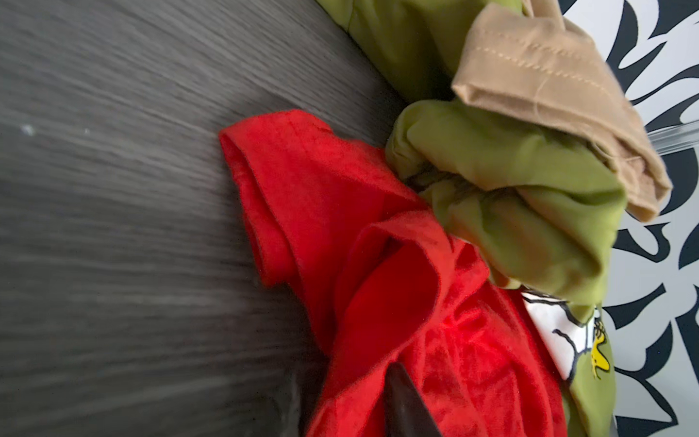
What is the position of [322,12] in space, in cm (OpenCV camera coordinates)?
(-1.4, -10.0, 16.2)

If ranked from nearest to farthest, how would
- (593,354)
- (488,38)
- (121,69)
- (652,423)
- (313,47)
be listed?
(121,69) → (488,38) → (313,47) → (593,354) → (652,423)

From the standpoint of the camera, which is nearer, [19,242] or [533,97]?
[19,242]

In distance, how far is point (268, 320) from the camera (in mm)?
107

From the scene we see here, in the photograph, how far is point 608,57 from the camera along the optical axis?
1.499ft

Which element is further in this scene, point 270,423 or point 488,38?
point 488,38

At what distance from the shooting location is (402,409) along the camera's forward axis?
76 mm

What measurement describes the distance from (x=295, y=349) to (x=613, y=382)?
0.859 feet

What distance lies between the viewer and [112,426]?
7.3 centimetres

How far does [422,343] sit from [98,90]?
0.424 ft

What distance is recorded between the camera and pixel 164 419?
0.080 m

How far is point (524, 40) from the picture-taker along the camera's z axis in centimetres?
10.5

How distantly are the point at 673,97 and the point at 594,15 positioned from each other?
0.315m

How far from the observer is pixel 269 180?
97 mm

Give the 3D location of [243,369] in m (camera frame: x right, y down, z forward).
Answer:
(-0.031, 0.041, 0.098)

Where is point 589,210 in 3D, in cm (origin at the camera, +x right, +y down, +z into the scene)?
(6.9, -0.2, 9.5)

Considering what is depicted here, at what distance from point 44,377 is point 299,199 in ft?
0.220

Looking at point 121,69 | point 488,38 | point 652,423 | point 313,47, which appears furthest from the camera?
point 652,423

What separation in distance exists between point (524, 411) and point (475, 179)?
13.1 centimetres

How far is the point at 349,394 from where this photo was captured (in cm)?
7.8

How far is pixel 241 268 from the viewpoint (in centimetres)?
10.3

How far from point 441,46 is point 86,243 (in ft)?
0.469
